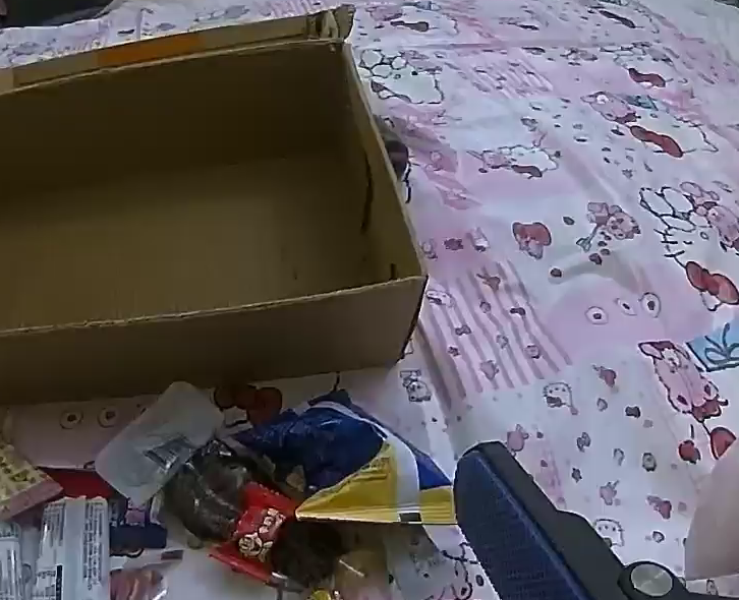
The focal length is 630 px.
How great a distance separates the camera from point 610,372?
349mm

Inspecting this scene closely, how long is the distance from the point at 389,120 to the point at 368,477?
38.4 cm

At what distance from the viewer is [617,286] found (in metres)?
0.398

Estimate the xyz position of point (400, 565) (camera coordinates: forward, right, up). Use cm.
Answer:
(26.2, 1.9, -11.7)

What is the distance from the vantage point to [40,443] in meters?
0.317

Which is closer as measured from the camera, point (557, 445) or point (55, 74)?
point (557, 445)

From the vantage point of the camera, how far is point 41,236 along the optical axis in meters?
0.404

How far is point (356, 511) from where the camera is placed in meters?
0.247

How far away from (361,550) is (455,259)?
21.6cm

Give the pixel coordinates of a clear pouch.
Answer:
(155,443)

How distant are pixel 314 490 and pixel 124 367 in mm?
120

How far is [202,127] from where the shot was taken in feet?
1.342

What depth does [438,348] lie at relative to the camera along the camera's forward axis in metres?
0.372

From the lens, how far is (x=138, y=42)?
502 mm

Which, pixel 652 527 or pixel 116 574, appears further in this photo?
pixel 652 527

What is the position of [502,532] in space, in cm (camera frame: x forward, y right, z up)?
(9.6, 2.3, -3.7)

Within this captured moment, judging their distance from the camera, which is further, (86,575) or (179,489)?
(179,489)

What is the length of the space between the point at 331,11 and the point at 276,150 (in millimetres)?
118
